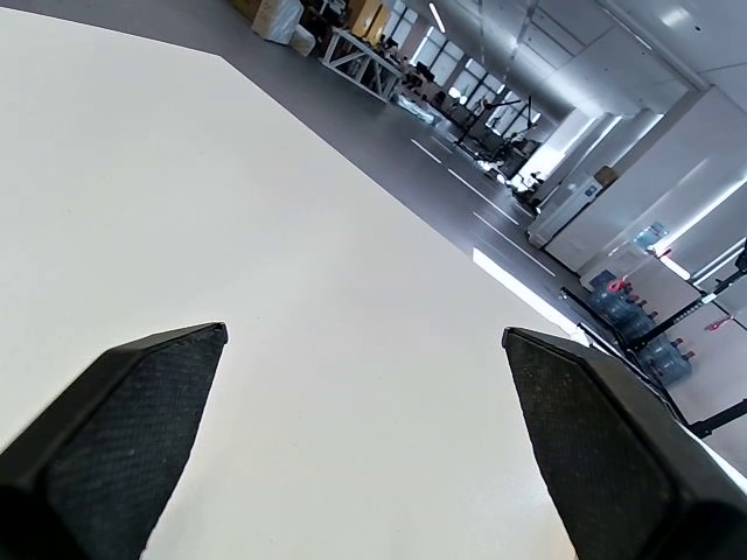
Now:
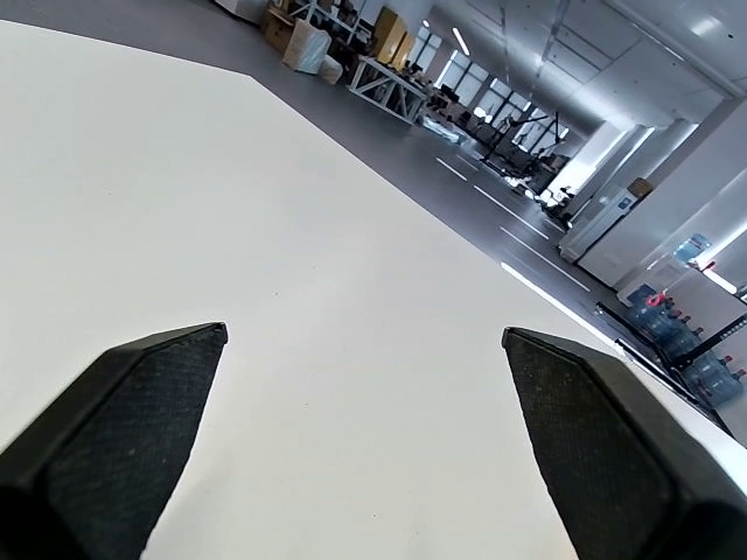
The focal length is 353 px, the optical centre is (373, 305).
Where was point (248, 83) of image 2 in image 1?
[219, 64]
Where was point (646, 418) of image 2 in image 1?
on the gripper
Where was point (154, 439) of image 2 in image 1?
on the gripper
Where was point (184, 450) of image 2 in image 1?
on the gripper
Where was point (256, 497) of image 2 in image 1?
out of view
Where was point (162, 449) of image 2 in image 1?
on the gripper
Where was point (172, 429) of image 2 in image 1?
on the gripper
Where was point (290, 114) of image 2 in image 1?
[264, 100]
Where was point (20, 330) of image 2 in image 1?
out of view
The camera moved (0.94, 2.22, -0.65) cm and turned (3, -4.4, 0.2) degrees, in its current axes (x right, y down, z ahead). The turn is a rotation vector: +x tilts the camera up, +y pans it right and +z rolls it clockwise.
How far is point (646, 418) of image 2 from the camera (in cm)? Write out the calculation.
Match in image 1: it moves with the camera, so can't triangulate
Depth by eye ≈ 5.6 cm
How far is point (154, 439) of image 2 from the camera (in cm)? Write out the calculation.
Match in image 1: it moves with the camera, so can't triangulate
Depth by eye ≈ 6.9 cm
